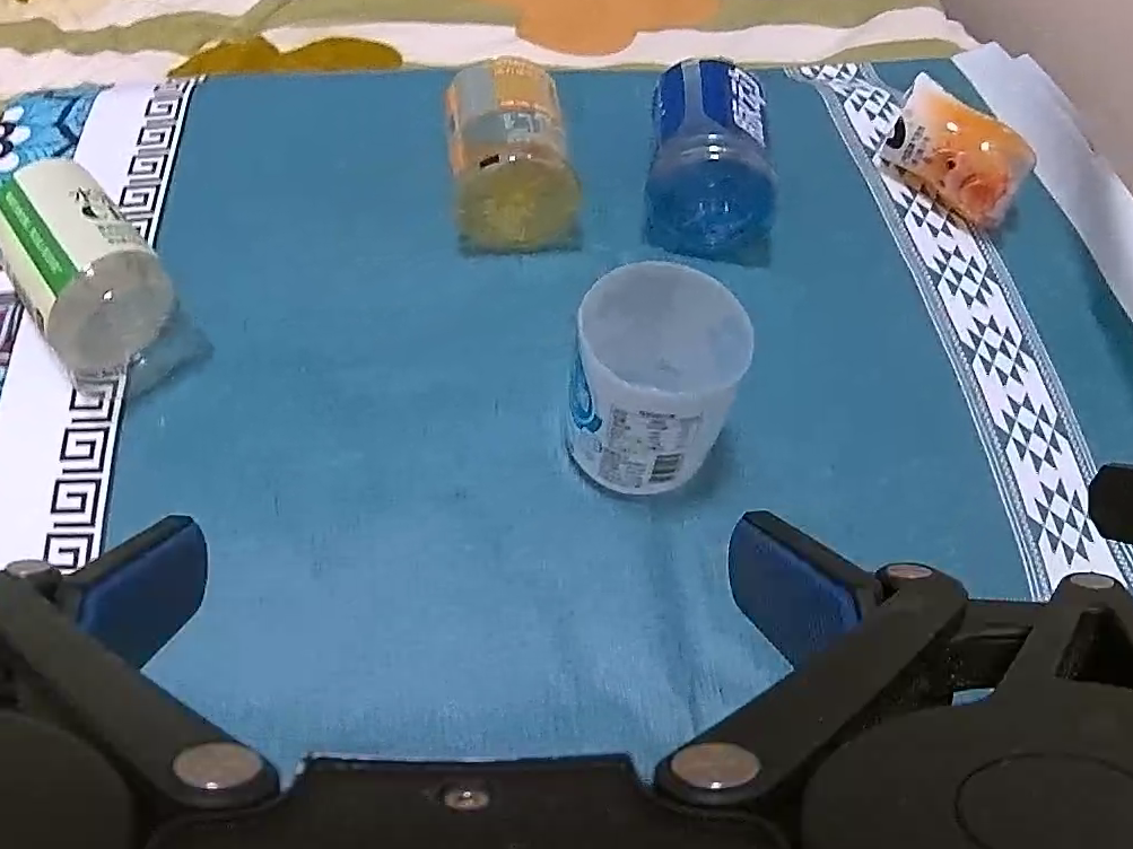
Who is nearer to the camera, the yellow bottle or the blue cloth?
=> The blue cloth.
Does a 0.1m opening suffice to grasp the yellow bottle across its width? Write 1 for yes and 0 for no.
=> 1
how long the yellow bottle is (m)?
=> Roughly 0.093m.
